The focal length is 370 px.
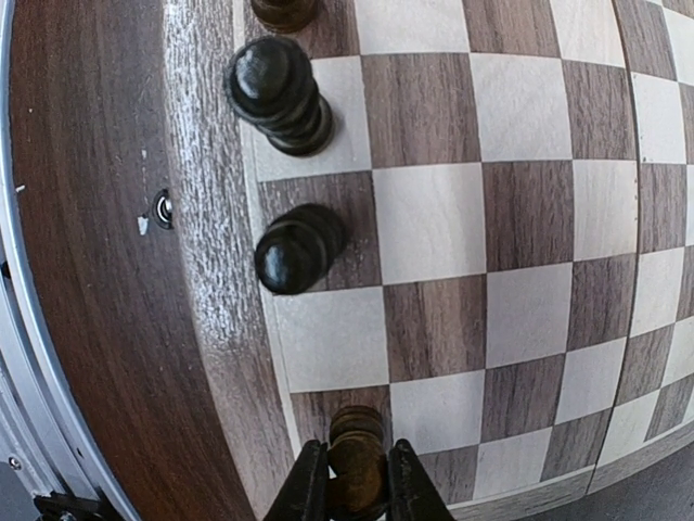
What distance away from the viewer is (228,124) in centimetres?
8.8

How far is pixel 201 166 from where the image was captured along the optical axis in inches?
3.53

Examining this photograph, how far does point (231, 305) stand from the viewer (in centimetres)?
9.8

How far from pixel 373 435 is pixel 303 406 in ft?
0.082

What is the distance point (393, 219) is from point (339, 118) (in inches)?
1.15

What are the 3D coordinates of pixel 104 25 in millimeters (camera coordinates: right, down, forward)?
(-95, -89, 99)

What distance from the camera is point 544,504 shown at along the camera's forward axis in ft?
0.395

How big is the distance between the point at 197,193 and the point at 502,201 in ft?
0.269

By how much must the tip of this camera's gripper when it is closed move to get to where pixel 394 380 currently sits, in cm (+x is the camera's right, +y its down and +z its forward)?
(1.1, -1.9, 1.2)

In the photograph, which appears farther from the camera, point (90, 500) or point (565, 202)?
point (90, 500)

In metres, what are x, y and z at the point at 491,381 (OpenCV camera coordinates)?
(0.043, 0.039, 0.105)

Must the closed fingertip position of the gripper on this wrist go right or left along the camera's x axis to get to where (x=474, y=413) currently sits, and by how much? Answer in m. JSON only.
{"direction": "right", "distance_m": 0.038}

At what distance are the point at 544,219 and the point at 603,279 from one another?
32 millimetres

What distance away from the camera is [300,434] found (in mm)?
107

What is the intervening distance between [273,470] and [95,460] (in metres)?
0.113

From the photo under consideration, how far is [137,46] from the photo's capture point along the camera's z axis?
0.337 ft

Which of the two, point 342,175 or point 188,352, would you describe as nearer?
point 342,175

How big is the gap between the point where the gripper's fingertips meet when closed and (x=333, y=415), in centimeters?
1.7

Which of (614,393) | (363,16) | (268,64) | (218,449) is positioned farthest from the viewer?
(218,449)

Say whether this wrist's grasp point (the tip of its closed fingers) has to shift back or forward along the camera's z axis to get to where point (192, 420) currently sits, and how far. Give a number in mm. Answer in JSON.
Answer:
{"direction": "forward", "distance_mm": 41}

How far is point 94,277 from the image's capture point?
0.119m

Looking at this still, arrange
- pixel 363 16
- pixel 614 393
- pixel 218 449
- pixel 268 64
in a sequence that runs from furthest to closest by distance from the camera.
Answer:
pixel 218 449
pixel 614 393
pixel 363 16
pixel 268 64

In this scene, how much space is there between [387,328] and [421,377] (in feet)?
0.063

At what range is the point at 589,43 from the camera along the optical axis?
0.084 m

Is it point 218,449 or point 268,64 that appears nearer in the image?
point 268,64

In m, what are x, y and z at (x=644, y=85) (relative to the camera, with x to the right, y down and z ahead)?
(0.098, -0.058, 0.087)

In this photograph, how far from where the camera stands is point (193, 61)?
8.4 centimetres
